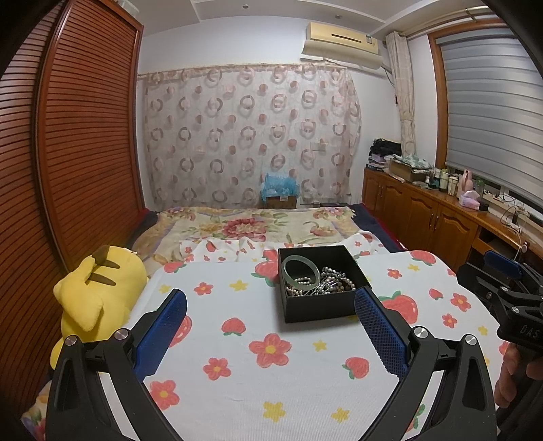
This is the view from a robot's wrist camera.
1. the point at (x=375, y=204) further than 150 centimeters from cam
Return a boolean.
True
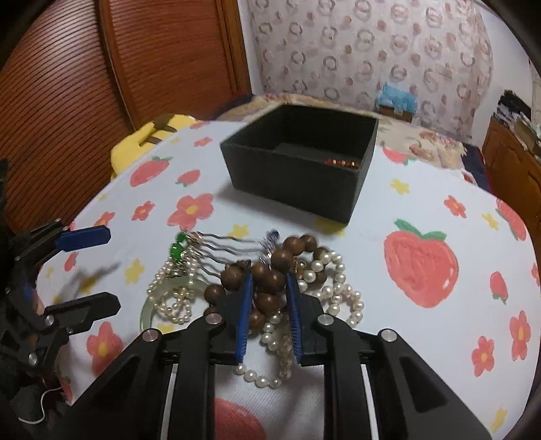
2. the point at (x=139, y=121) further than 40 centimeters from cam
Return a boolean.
True
